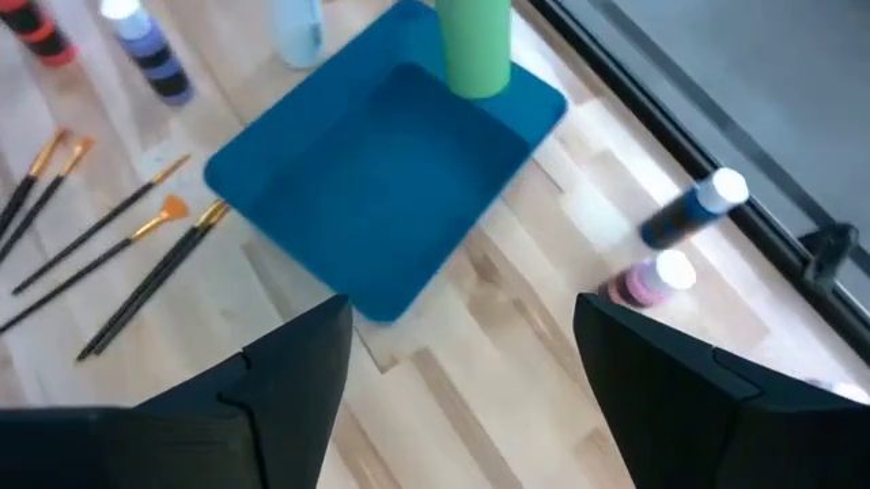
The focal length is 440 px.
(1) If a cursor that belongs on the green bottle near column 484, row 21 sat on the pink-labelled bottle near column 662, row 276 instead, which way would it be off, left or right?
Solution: right
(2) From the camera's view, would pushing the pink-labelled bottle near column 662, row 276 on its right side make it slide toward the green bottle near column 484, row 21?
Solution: yes
